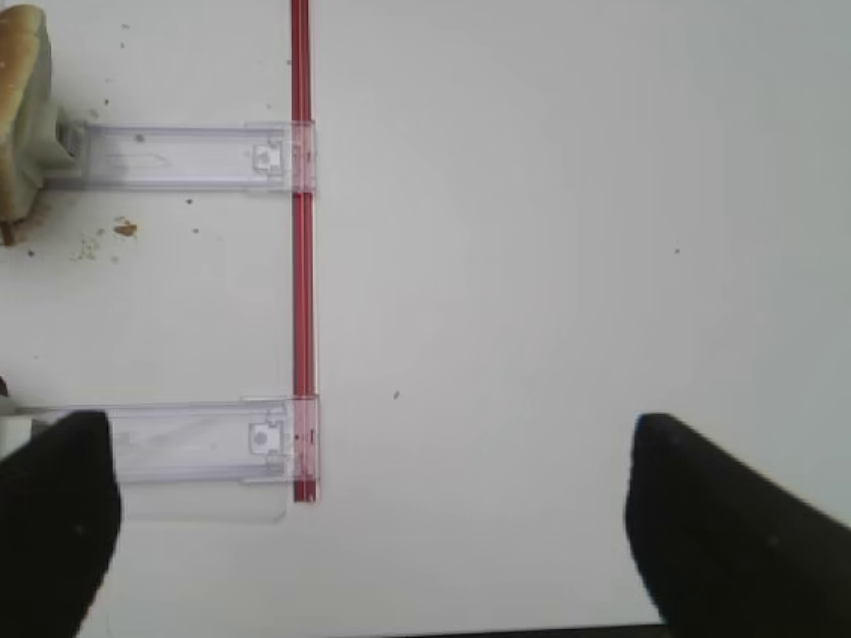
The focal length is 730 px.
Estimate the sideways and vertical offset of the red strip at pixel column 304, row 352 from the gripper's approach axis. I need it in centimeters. 3.2 left, 9.5 down
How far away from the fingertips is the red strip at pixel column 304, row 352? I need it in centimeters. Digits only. 23.8
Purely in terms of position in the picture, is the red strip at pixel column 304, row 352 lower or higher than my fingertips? higher
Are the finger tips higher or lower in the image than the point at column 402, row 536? higher
